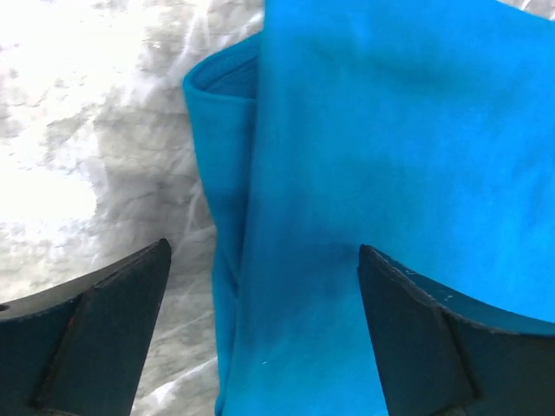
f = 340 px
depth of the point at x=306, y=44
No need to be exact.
12cm
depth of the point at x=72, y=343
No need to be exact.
8cm
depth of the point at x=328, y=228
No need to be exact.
15cm
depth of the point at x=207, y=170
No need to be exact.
13cm
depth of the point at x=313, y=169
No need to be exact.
14cm
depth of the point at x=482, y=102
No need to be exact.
15cm
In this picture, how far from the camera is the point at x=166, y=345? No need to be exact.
17cm
